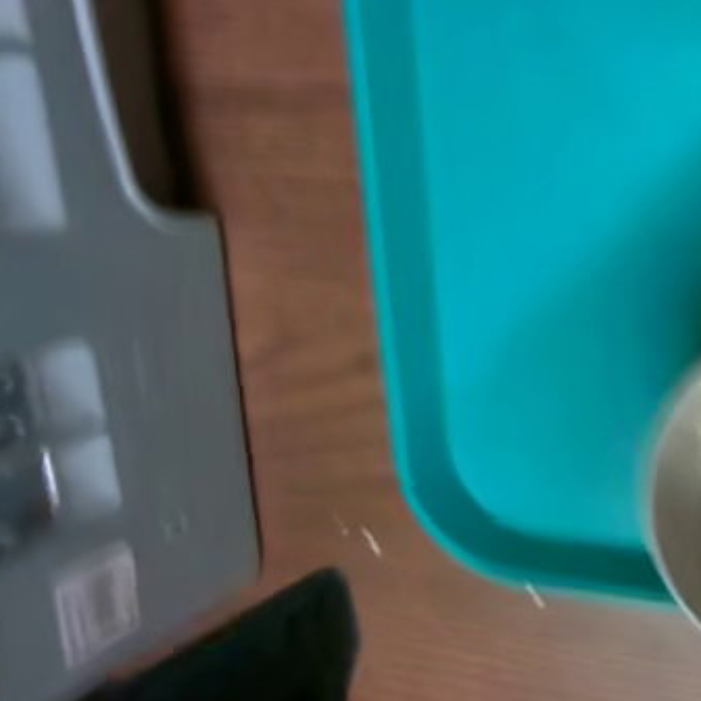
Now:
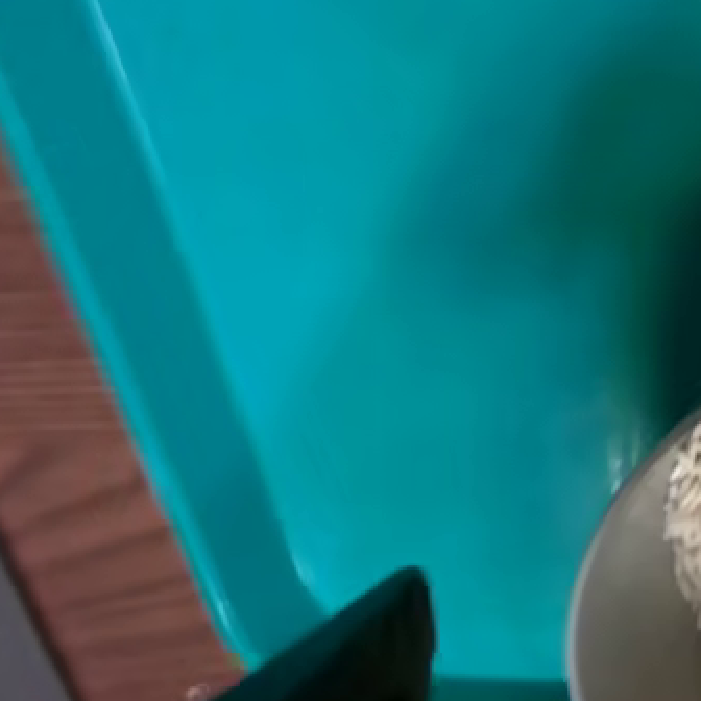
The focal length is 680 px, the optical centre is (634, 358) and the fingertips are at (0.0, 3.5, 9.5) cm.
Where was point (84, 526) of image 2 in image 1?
[303, 397]
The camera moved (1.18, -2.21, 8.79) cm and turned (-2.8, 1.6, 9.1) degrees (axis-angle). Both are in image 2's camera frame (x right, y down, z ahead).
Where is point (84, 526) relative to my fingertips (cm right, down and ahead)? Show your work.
Match in image 1: (303, 397)
Lens distortion: small
Without the rotation = (303, 397) rotated by (2.8, -1.6, -9.1) degrees = (288, 418)
Disparity in x = 288 - 84 = 204 px
Pixels from centre = 288 - 634 = -346 px
Depth = (focal length * move right - pixels from centre * move ahead) / disparity = (680 * 1.18 - (-346) * 8.79) / 204 = (802.4 - (-3041.34)) / 204 = 3843.74 / 204 = 18.8 cm
Right of the camera: about -15.4 cm
Down from the camera: about 4.7 cm
From the fingertips = (right, down, depth) - fingertips = (-15.4, 4.7, 18.8) - (0.0, 3.5, 9.5) = (-15.4, 1.2, 9.3) cm
If I closed now, would that point be between the fingertips? no
